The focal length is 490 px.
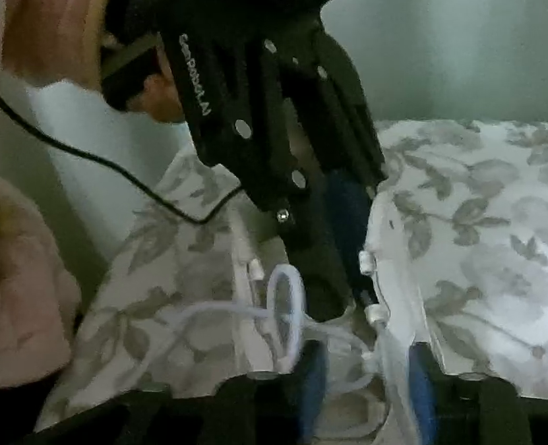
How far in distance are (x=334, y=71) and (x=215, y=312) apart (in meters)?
0.166

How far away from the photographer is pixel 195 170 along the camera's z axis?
1.542 feet

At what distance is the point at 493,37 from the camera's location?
0.463 m

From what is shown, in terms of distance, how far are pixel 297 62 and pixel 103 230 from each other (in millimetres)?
677

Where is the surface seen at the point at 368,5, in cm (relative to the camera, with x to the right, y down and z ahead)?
(9.3, -23.3, 48.5)

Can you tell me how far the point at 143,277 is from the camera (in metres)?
0.351

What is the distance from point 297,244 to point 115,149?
592mm

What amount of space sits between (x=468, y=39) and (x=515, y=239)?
0.258 m

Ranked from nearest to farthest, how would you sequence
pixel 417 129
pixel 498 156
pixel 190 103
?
pixel 190 103 → pixel 498 156 → pixel 417 129

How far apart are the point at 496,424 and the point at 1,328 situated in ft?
1.025

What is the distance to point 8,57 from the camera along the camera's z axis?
317 mm

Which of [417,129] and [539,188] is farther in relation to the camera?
[417,129]

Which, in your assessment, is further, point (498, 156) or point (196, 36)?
point (498, 156)

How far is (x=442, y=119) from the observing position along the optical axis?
0.527m

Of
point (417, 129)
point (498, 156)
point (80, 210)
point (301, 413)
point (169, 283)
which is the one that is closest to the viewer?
point (301, 413)

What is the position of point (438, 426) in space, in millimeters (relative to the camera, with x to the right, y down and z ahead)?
(31, 41, 88)

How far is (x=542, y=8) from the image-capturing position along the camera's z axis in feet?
1.409

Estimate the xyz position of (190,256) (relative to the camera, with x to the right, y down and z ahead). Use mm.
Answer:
(-62, 24, 363)

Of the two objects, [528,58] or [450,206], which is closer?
[450,206]

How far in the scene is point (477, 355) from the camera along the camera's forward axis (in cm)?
25.3

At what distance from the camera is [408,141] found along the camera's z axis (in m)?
0.465

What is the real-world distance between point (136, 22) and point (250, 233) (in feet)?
0.509

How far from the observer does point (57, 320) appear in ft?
1.063
